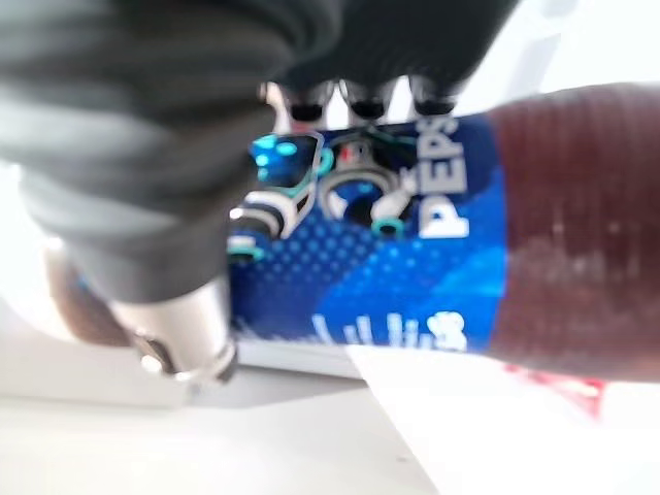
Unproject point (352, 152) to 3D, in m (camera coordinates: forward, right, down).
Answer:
(0.078, 0.009, -0.027)

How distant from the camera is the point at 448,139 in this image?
7.3cm

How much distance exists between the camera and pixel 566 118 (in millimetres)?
63

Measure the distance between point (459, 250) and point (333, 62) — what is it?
50mm

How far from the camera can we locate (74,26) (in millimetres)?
33

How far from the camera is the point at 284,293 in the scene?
0.253ft

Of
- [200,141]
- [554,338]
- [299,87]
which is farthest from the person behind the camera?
[299,87]

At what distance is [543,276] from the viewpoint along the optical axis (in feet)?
0.199

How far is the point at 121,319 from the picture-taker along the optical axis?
0.071 m

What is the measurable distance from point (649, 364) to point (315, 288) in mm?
68

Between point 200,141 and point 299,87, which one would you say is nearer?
point 200,141

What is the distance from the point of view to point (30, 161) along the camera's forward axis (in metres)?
0.045

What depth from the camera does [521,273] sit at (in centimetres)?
6.2

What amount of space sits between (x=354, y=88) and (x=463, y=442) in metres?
0.175

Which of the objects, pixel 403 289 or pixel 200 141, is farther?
pixel 403 289

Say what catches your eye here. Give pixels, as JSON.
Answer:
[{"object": "blue label", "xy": [392, 278]}]

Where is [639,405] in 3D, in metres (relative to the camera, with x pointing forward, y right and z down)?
(0.158, 0.161, 0.070)

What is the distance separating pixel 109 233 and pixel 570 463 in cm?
21.2
